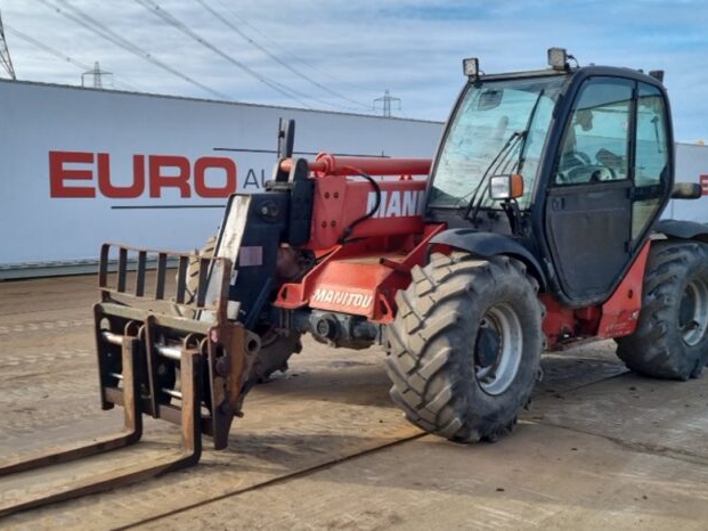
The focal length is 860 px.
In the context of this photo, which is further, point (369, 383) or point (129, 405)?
point (369, 383)

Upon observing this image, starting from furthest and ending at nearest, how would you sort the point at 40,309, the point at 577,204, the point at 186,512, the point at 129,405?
the point at 40,309 > the point at 577,204 > the point at 129,405 > the point at 186,512

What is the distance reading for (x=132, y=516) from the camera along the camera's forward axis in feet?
12.8

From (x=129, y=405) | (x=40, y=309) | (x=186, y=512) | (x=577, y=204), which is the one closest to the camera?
(x=186, y=512)

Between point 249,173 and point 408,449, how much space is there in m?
11.5

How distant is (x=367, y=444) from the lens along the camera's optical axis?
5.04 metres

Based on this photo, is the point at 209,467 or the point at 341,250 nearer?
the point at 209,467

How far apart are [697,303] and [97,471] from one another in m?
5.04

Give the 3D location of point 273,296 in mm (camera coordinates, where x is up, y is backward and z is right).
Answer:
(-203, -5581, -524)

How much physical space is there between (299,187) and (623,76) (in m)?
2.58

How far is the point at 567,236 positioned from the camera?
19.5 ft

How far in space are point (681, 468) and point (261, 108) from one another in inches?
489

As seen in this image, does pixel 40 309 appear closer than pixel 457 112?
No

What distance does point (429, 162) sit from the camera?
671cm

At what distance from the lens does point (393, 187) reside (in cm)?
594

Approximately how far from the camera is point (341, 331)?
532cm

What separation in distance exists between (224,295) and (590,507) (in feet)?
6.85

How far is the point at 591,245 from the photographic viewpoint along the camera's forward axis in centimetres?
615

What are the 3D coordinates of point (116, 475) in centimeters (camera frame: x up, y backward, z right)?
(-104, -426, -117)

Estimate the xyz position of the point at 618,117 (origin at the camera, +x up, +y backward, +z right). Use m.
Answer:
(1.08, -6.33, 1.93)

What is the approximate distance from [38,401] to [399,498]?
300 cm

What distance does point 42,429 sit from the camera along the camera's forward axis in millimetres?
5314

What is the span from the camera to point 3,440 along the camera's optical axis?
5.07 m
